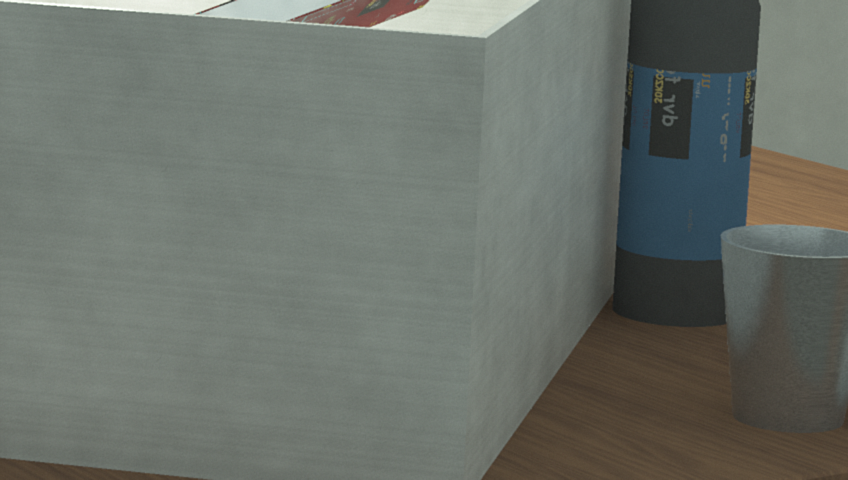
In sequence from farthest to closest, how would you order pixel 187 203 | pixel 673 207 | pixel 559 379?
1. pixel 673 207
2. pixel 559 379
3. pixel 187 203

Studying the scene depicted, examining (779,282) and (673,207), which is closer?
(779,282)

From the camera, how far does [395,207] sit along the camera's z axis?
4.823 ft

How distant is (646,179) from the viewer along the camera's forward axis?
1863 millimetres

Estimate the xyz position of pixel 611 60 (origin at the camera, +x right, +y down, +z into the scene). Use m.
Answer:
(0.109, -0.104, 1.857)

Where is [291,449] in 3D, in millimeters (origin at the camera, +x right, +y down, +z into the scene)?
(-62, 98, 1503)

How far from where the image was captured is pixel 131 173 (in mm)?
1493

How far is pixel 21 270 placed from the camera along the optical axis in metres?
1.513

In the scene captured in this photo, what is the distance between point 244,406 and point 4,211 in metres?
0.146

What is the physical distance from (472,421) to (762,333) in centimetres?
20.8

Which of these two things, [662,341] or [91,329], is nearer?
[91,329]

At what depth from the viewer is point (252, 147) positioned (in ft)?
4.850

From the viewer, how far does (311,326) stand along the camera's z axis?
4.886 ft

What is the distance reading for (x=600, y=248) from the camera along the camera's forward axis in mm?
1880

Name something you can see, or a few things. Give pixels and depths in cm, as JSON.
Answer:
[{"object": "cup", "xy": [787, 326], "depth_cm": 163.0}]

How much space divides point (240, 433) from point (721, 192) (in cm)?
45.5

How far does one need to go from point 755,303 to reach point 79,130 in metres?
0.369

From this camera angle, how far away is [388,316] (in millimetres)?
1481
